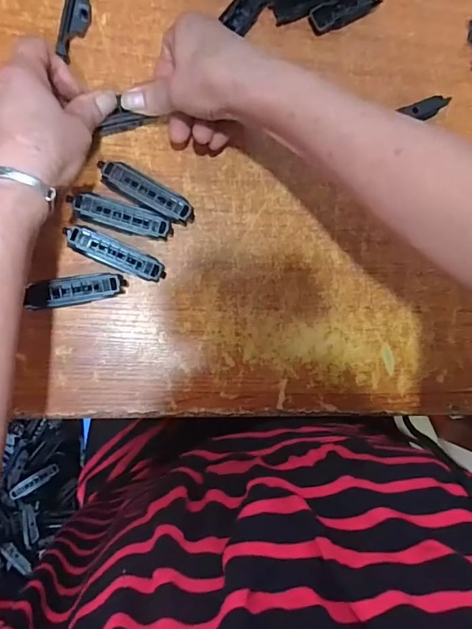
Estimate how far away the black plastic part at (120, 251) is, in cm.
37.4
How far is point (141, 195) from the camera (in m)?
0.368
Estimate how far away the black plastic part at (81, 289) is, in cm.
37.0
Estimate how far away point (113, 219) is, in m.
0.365
